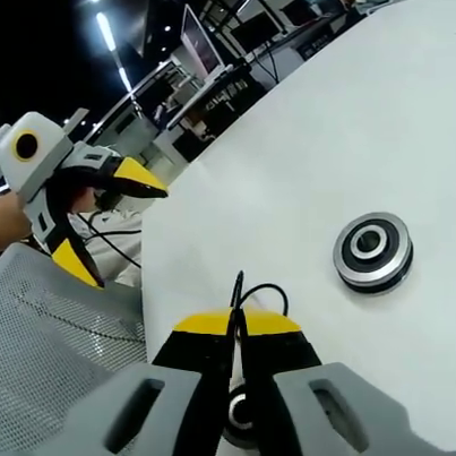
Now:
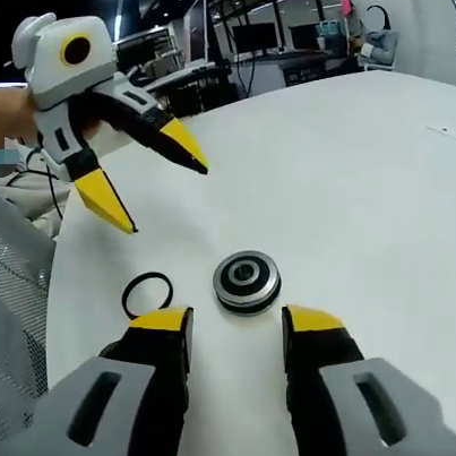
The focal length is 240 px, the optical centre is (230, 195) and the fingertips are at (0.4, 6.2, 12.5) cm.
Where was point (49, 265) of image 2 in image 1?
[141, 315]
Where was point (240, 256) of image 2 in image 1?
[358, 223]
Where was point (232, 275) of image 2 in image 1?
[355, 249]
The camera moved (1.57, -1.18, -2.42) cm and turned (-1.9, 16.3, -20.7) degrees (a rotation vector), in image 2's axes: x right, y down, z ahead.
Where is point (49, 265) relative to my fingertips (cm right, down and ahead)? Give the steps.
Match in image 1: (141, 315)
Lens distortion: too large to triangulate
Depth by eye ≈ 23.1 cm
Right of the camera ≈ -23.1 cm
Down from the camera ≈ 8.9 cm
Offset = (right, down, depth) − fingertips = (-23.1, 8.9, 23.1) − (0.4, 6.2, 12.5) = (-23.5, 2.7, 10.6) cm
Would the fingertips close on that exact spot? no
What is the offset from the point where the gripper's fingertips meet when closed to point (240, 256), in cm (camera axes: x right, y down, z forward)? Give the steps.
Match in image 1: (358, 223)
Lens distortion: too large to triangulate
Depth by eye ≈ 15.5 cm
Right of the camera = (x − centre x) × depth ÷ focal length = (240 − 230) × 15.5 ÷ 240 = 0.6 cm
Down from the camera = (y − centre y) × depth ÷ focal length = (256 − 195) × 15.5 ÷ 240 = 3.9 cm
Offset = (right, down, depth) − fingertips = (0.6, 3.9, 15.5) − (0.4, 6.2, 12.5) = (0.2, -2.3, 3.0) cm
Would the fingertips close on that exact spot? no
